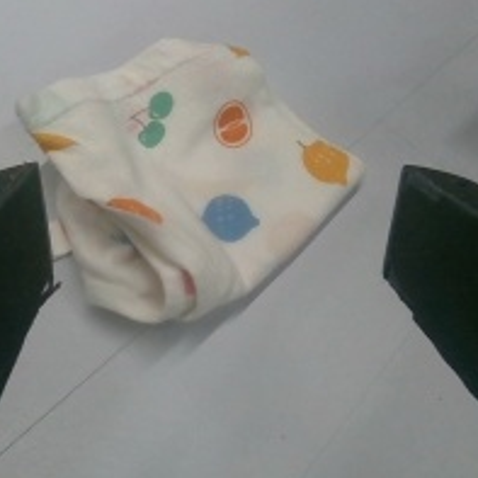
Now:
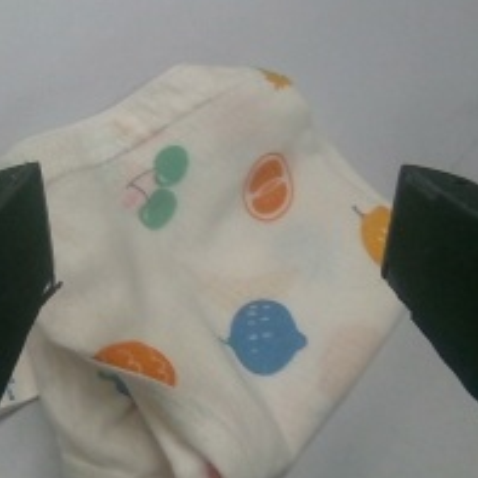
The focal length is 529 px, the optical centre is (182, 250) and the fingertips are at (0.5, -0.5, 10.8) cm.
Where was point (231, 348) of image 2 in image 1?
[204, 223]
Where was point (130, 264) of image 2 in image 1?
[131, 161]
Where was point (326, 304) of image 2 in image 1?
[275, 200]
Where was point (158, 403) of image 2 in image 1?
[150, 235]
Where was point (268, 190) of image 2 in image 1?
[233, 127]
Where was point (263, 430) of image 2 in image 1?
[224, 264]
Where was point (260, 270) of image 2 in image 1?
[226, 177]
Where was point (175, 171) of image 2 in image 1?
[164, 109]
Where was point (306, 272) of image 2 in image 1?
[261, 180]
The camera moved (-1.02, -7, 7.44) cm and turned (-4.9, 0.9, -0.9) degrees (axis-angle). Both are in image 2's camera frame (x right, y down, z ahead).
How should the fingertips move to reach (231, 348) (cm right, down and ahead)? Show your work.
In image 1: (204, 223)
Lens distortion: small
Without the rotation = (204, 223) rotated by (4.9, -0.9, 0.9) degrees = (197, 178)
Disparity in y = 178 - 348 = -170 px
Pixels from centre = 178 - 250 = -72 px
Depth = (focal length × move down - pixels from centre × move ahead) / disparity = (529 × (-7) - (-72) × 7.44) / (-170) = (-3703 - (-535.68)) / (-170) = -3167.32 / (-170) = 18.6 cm
Right of the camera = (x - centre x) × depth / focal length = (231 - 182) × 18.6 / 529 = 1.7 cm
Down from the camera = (y - centre y) × depth / focal length = (348 - 250) × 18.6 / 529 = 3.4 cm
Offset = (right, down, depth) - fingertips = (1.7, 3.4, 18.6) - (0.5, -0.5, 10.8) = (1.2, 3.9, 7.8) cm
If I closed now, would that point be between the fingertips? no
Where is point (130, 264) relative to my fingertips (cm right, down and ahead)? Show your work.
In image 1: (131, 161)
Lens distortion: small
Without the rotation = (131, 161) rotated by (4.9, -0.9, 0.9) degrees = (123, 113)
Disparity in y = 113 - 264 = -151 px
Pixels from centre = 113 - 250 = -137 px
Depth = (focal length × move down - pixels from centre × move ahead) / disparity = (529 × (-7) - (-137) × 7.44) / (-151) = (-3703 - (-1019.28)) / (-151) = -2683.72 / (-151) = 17.8 cm
Right of the camera = (x - centre x) × depth / focal length = (130 - 182) × 17.8 / 529 = -1.7 cm
Down from the camera = (y - centre y) × depth / focal length = (264 - 250) × 17.8 / 529 = 0.5 cm
Offset = (right, down, depth) - fingertips = (-1.7, 0.5, 17.8) - (0.5, -0.5, 10.8) = (-2.2, 1.0, 7.0) cm
If I closed now, would that point be between the fingertips? no
